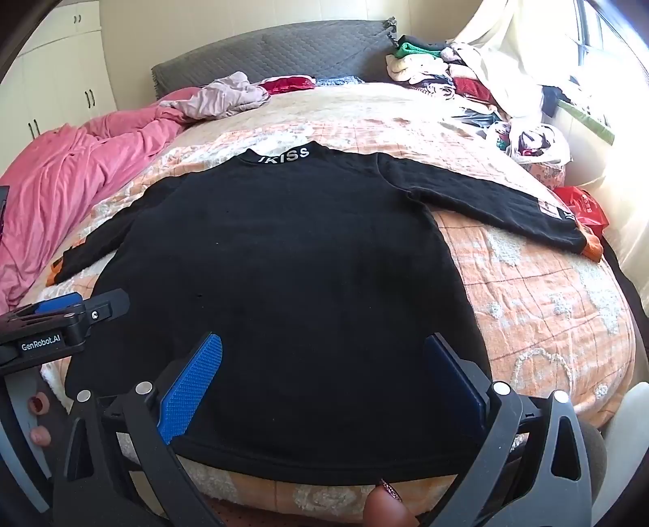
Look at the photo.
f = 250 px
### Of the two, the spot at (x=187, y=154) and the spot at (x=140, y=297), which one is farther back?
the spot at (x=187, y=154)

### Please report how much more distance separates the camera from the spot at (x=248, y=107) than from the spot at (x=300, y=189).
69.0 centimeters

### Kindly provide the distance between the spot at (x=140, y=297) and the spot at (x=300, y=189).
25.1 centimeters

### How far is the spot at (x=125, y=232) from me, looking through this camera?
31.2 centimeters

